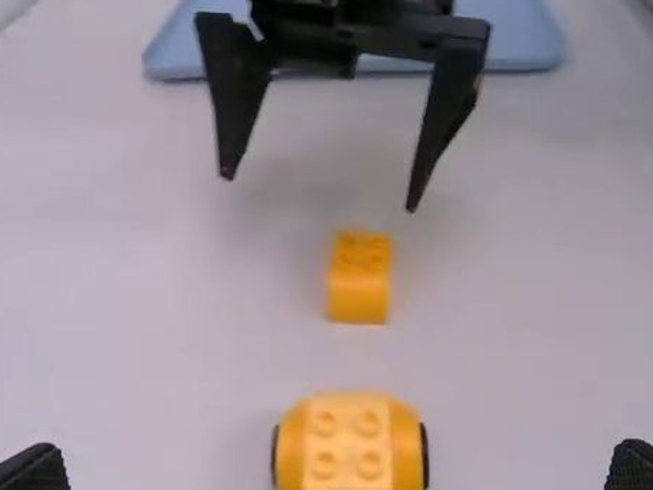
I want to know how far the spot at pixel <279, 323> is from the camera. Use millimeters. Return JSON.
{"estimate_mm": 296}
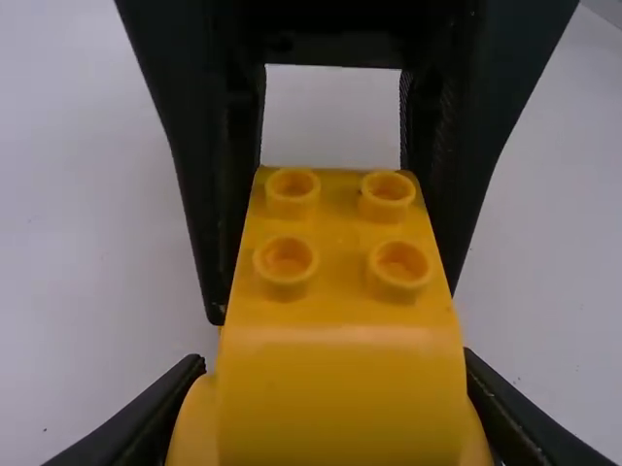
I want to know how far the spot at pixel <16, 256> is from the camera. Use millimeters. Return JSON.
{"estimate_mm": 131}
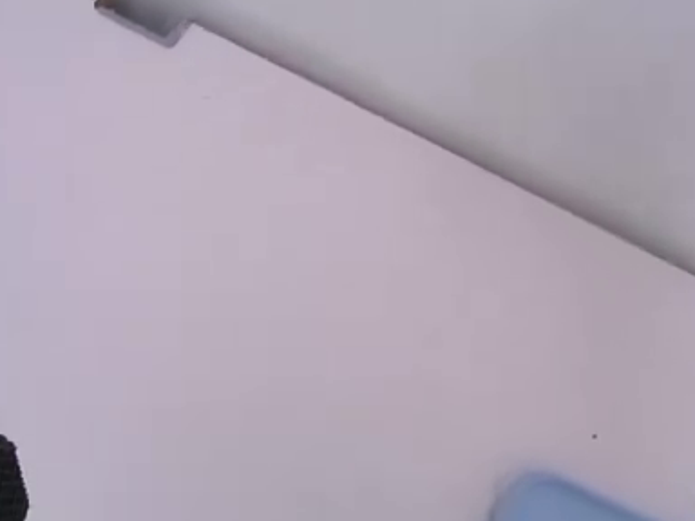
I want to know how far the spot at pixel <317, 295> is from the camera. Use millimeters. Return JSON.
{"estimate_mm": 459}
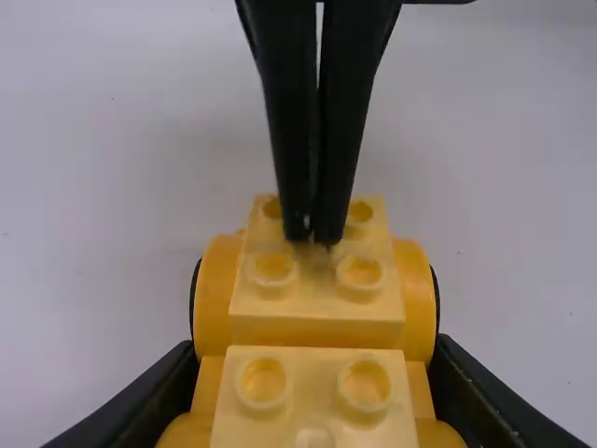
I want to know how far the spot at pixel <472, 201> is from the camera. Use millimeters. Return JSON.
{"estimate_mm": 150}
